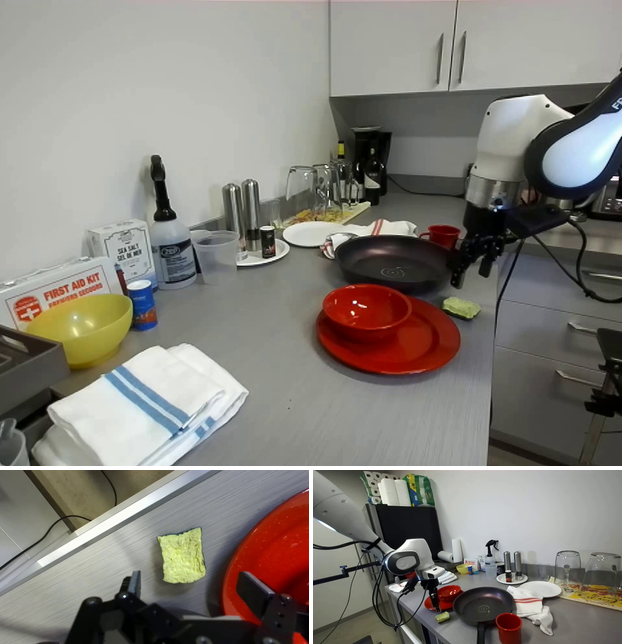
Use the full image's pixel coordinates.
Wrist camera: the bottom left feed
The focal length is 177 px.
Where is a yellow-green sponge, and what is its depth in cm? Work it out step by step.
Position in the image: (183, 557)
Edge pixels: (179, 533), (186, 583)
Size in pixels = sqrt((186 - 179)^2 + (583 - 533)^2) = 50 px
Actual size: about 6.4 cm
Depth = focal length * actual size / size in pixels = 177 * 6.4 / 50 = 22.7 cm
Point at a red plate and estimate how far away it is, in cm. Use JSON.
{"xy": [272, 549], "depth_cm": 21.5}
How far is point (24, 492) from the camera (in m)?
0.885
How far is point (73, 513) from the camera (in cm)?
111.4
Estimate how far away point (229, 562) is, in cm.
23.5
